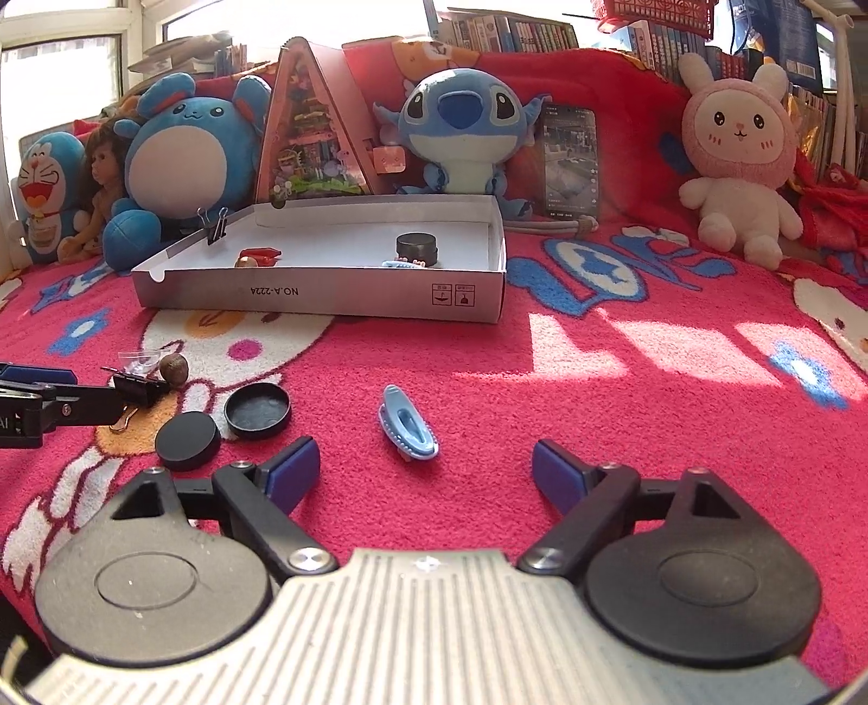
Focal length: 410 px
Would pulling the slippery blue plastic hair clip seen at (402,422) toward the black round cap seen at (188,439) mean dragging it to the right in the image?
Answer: No
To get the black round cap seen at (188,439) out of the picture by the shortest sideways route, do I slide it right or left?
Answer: Left
